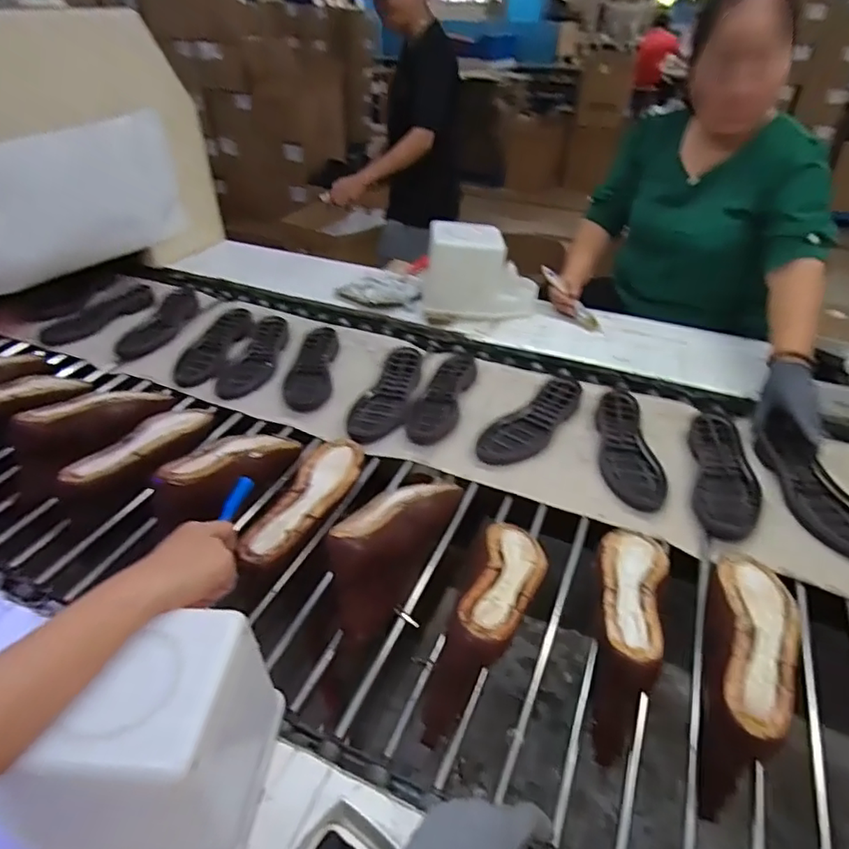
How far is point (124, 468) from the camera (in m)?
0.814
